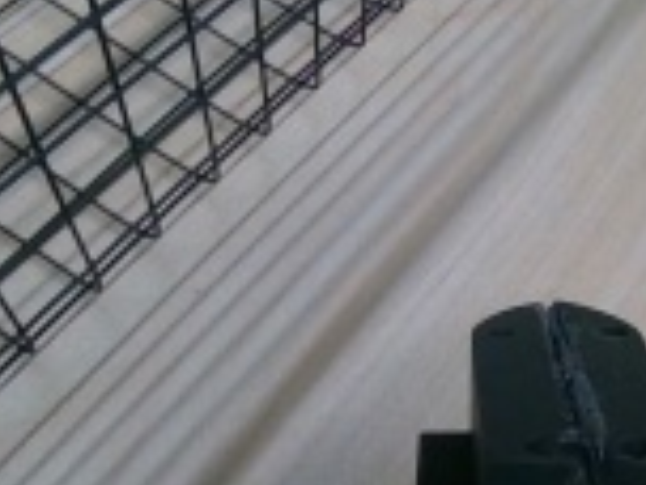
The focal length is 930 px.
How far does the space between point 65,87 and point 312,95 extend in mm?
43

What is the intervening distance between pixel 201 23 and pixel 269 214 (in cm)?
4.3

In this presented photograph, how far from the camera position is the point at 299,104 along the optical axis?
172 millimetres

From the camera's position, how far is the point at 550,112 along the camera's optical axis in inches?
6.72

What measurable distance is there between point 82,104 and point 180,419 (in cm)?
6.2

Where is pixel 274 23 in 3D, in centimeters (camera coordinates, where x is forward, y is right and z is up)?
(18.1, -0.8, 4.1)

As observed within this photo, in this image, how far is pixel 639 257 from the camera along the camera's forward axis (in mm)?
154

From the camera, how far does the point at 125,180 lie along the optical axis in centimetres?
16.4

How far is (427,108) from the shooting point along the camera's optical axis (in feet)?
0.563

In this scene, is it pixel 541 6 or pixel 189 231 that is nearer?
pixel 189 231

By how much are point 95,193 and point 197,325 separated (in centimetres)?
2.9

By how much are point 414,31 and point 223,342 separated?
74 mm

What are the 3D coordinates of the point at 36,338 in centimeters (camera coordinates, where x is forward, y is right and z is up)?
(14.6, -4.2, -1.5)

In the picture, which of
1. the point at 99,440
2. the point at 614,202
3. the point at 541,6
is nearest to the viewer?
the point at 99,440

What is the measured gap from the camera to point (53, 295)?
0.152m

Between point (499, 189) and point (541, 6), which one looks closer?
point (499, 189)

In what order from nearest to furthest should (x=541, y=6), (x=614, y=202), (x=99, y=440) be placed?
(x=99, y=440), (x=614, y=202), (x=541, y=6)

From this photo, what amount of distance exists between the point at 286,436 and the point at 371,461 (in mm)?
13

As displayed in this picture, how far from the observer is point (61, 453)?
0.139 meters

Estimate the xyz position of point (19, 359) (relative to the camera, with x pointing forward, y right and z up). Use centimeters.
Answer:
(14.7, -4.5, -1.8)

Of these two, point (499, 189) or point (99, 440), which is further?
point (499, 189)

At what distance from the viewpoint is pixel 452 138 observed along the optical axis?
0.551 ft

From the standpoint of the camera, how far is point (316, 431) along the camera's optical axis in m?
0.139
